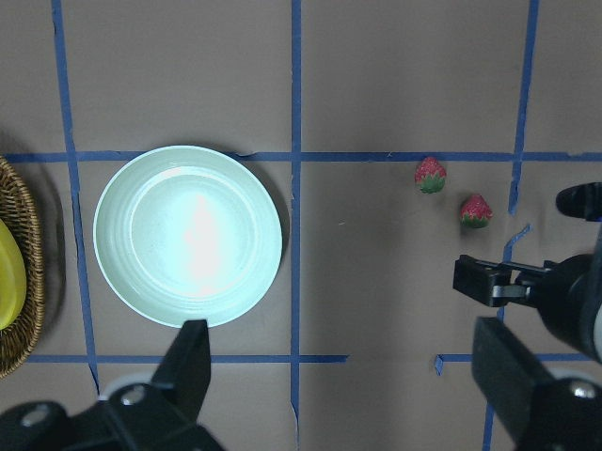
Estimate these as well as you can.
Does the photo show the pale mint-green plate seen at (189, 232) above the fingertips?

yes

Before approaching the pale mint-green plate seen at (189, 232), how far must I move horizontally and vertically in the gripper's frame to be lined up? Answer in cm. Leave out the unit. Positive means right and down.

-14.6, 3.6

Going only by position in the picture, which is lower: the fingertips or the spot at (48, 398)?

the spot at (48, 398)

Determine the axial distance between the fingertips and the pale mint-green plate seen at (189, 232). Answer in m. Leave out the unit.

0.310

